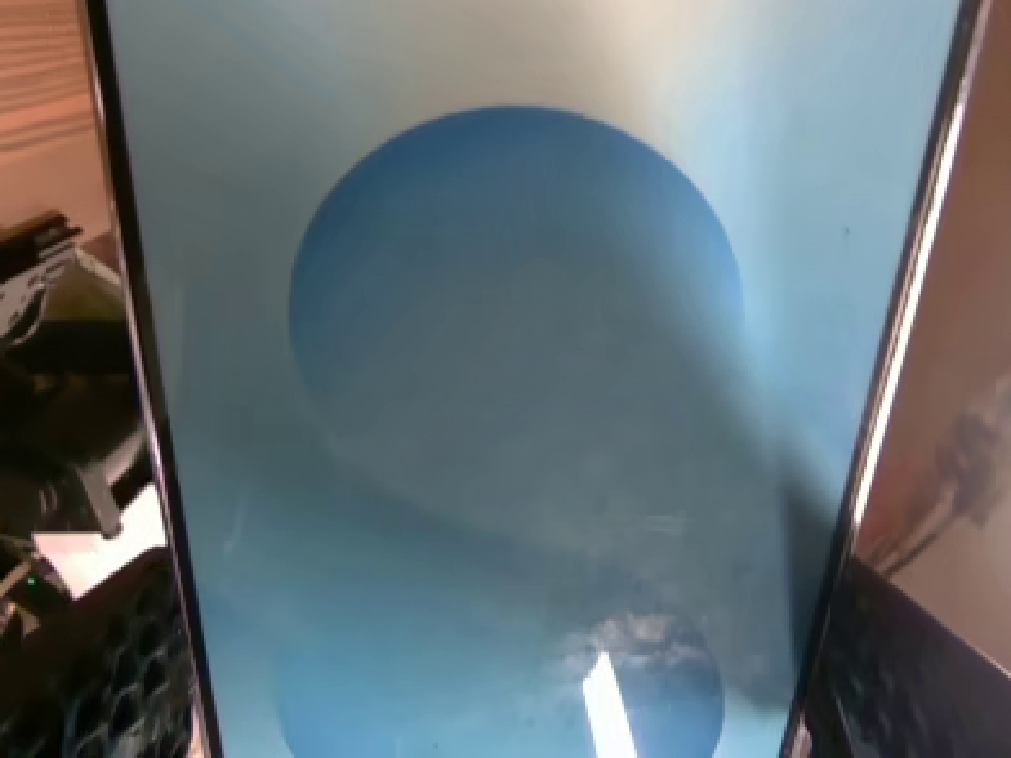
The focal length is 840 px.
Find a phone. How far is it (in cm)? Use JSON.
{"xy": [532, 73], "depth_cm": 6.8}
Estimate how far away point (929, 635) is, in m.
0.07
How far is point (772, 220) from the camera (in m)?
0.07
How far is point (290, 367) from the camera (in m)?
0.08
